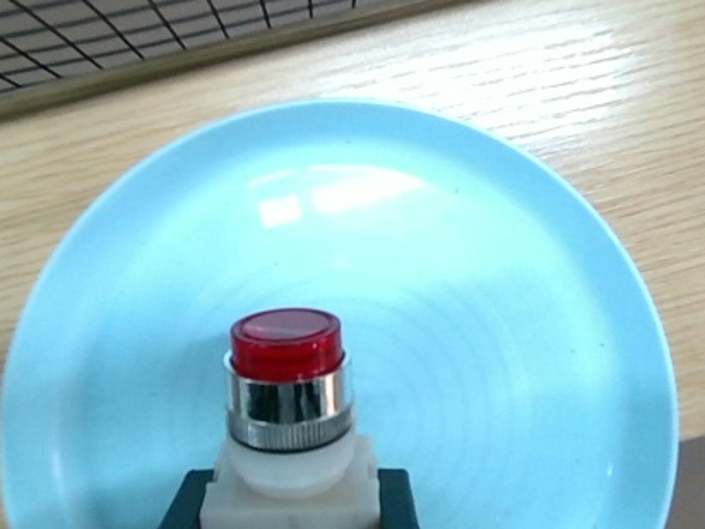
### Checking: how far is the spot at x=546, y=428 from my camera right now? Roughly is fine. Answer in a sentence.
Its depth is about 204 millimeters.

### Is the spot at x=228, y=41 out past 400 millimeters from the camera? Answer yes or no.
no

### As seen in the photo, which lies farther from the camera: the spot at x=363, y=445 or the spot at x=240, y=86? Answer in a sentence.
The spot at x=240, y=86 sits farther back.

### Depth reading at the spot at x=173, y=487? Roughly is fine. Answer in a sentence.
It's 196 millimeters away.

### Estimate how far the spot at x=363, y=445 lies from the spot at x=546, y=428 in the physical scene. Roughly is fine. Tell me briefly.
Looks like 70 millimeters.

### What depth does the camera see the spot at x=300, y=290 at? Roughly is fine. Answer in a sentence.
That's 196 millimeters.

